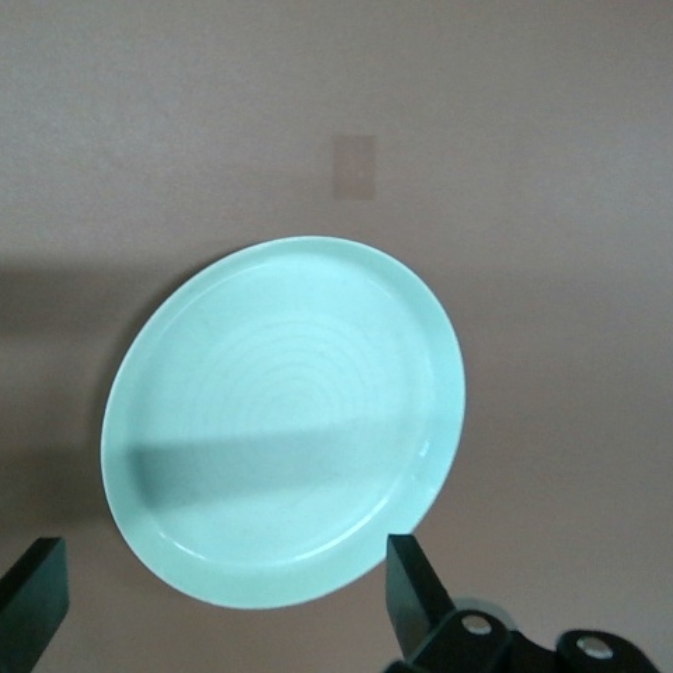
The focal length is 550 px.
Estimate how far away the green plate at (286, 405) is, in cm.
26.0
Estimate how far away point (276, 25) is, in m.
0.230
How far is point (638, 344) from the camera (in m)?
0.351
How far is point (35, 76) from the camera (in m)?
0.203
